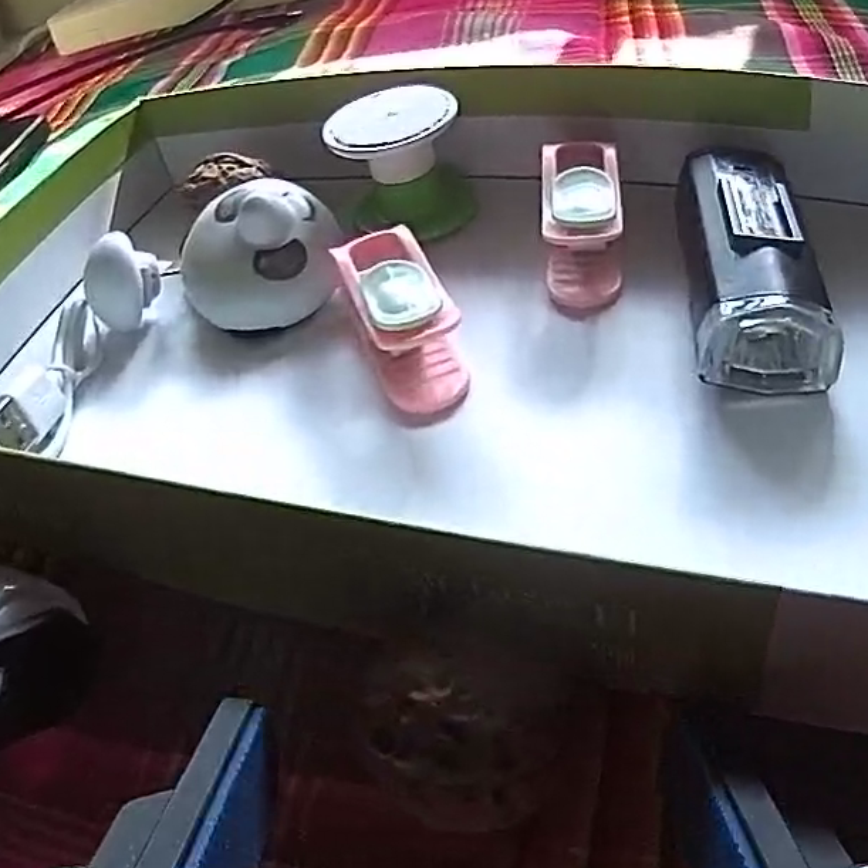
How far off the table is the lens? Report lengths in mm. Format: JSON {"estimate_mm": 124}
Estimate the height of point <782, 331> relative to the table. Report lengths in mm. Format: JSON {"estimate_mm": 18}
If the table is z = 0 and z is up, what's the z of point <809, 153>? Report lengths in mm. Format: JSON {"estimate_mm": 17}
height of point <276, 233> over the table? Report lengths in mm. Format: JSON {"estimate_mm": 22}
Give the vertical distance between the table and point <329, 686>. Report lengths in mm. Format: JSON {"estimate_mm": 0}
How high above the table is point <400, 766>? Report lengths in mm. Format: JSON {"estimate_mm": 23}
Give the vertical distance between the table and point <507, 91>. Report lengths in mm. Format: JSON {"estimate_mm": 30}
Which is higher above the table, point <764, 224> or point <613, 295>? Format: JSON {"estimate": "point <764, 224>"}
